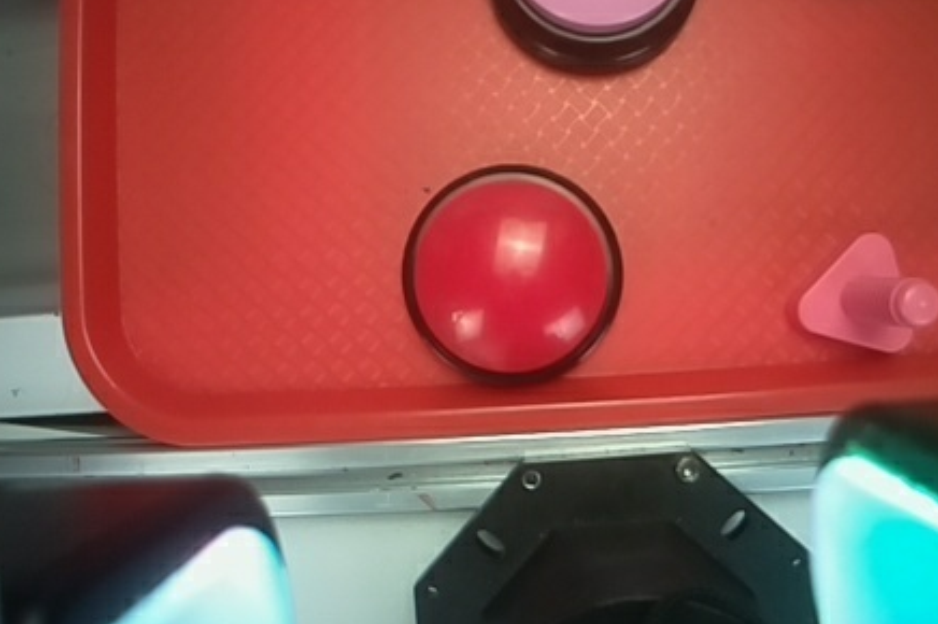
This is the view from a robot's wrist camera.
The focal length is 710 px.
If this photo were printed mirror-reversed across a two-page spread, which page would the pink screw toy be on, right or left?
left
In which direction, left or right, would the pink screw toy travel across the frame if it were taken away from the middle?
right
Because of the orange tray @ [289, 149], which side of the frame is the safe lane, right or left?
right
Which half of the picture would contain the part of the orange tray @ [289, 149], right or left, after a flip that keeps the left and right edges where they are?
left
